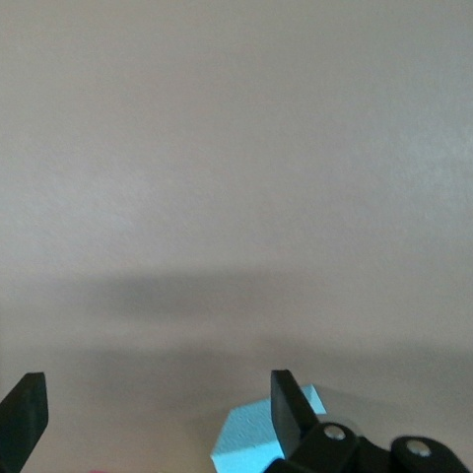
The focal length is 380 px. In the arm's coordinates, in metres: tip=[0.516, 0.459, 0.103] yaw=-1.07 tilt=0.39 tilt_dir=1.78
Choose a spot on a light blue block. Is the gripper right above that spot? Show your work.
Light blue block: at (246, 447)
Where the gripper would land: (222, 324)
Gap right in the picture ≈ 0.027 m
Gap up in the picture ≈ -0.050 m
Picture right, in the arm's axes = (cos(yaw), sin(yaw)) = (cos(-1.07), sin(-1.07)) = (0.480, -0.877)
Picture up, in the arm's axes = (-sin(yaw), cos(yaw)) = (0.877, 0.480)
Move = gap right × picture right + gap up × picture up = 0.027 × (0.480, -0.877) + (-0.050) × (0.877, 0.480) = (-0.031, -0.048) m
Goal = tip + move = (0.516, 0.459) + (-0.031, -0.048) = (0.485, 0.411) m
Distance to move = √((-0.031)² + (-0.048)²) = 0.057 m
Lined up (within 0.02 m)? 0.057 ≥ 0.02, so no
